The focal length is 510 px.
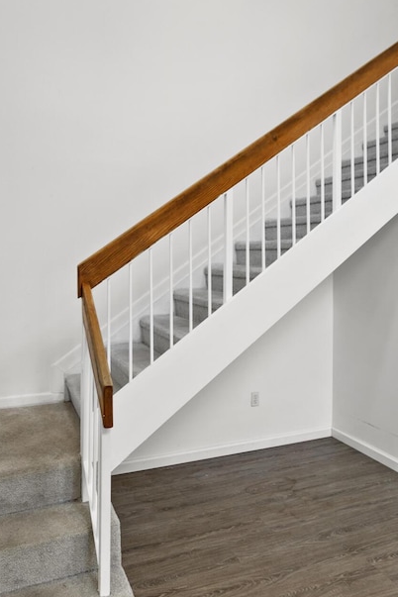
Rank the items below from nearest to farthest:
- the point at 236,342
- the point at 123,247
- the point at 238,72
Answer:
1. the point at 123,247
2. the point at 236,342
3. the point at 238,72

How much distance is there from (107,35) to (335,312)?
2551 mm

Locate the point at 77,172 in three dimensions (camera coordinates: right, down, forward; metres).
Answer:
(-0.76, -0.79, 3.16)

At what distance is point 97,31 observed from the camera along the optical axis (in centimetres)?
312

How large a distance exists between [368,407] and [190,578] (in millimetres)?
1828

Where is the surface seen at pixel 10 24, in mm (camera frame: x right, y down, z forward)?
(-1128, -1638, 2911)

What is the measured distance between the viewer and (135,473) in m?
3.38

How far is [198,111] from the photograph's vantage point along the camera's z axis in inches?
136

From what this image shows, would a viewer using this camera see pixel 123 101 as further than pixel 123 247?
Yes

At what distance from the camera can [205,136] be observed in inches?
137

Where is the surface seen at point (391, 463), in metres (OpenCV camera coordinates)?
(1.23, 1.04, 3.42)

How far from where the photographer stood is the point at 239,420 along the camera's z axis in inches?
146

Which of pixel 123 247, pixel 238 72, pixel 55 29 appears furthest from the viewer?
pixel 238 72

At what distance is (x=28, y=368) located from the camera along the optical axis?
3.15 m

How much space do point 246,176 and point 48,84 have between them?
1548 millimetres

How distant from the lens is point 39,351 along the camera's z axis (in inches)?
125

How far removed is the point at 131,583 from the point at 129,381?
84 cm

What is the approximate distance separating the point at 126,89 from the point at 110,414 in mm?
2276

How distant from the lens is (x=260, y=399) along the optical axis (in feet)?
12.3

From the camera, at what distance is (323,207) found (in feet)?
8.53

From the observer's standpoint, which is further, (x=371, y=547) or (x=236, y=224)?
(x=236, y=224)

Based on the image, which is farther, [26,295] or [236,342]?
[26,295]

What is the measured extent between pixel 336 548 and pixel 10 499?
150 cm
